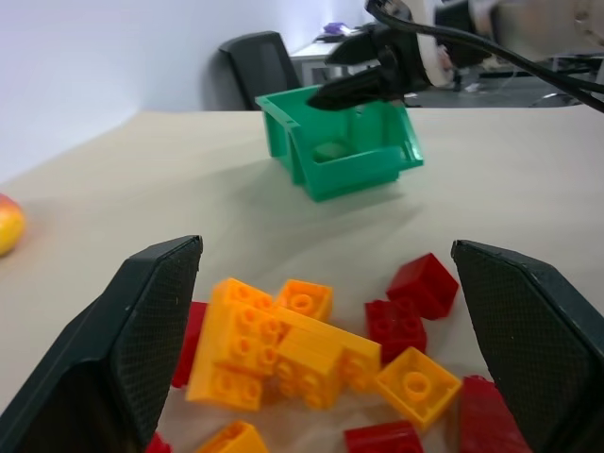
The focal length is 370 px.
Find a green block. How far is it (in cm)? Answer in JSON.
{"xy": [326, 165], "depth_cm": 35.9}
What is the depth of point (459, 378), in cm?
19.4
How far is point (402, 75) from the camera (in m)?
0.30
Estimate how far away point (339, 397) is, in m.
0.20
